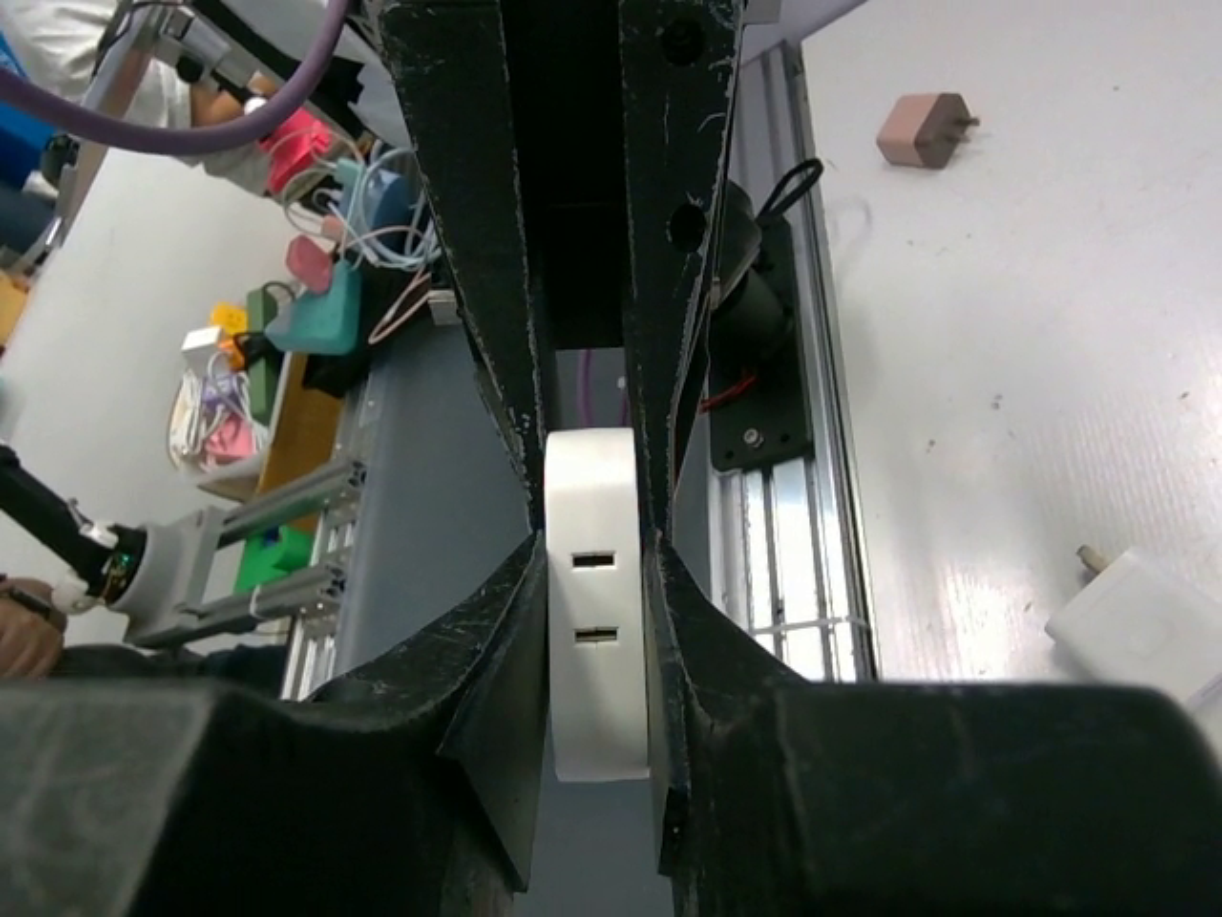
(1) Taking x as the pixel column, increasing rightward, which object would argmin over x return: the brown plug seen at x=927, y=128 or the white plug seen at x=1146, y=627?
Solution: the brown plug
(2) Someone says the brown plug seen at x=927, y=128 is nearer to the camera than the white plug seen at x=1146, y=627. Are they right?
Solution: no
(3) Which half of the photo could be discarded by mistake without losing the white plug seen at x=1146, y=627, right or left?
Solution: left
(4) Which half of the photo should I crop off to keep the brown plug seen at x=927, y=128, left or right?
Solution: left
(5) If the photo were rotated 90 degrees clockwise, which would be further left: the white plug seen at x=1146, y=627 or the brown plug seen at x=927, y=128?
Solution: the white plug
